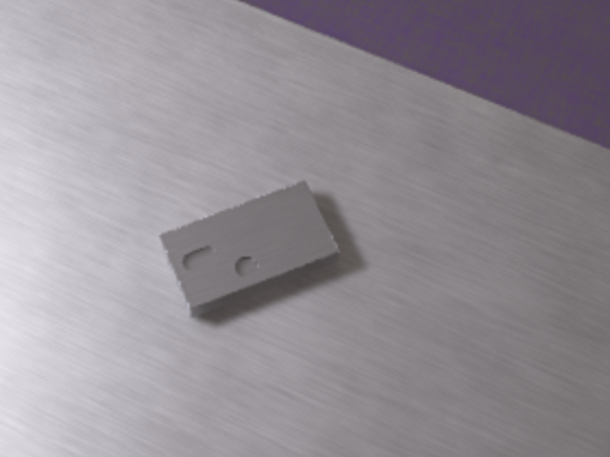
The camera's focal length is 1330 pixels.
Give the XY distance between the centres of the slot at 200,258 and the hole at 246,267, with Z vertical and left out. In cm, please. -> approx. 3.4 cm
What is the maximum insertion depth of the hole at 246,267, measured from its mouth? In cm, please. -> approx. 0.4 cm
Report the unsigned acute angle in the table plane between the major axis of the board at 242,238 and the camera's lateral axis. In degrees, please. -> approx. 24°
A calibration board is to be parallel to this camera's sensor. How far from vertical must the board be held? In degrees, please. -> approx. 67°
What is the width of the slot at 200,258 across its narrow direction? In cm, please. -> approx. 1.5 cm
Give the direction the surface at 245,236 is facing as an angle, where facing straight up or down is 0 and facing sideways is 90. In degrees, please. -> approx. 0°
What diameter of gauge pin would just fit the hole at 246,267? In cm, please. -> approx. 1.7 cm
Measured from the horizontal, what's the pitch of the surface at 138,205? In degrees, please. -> approx. 0°
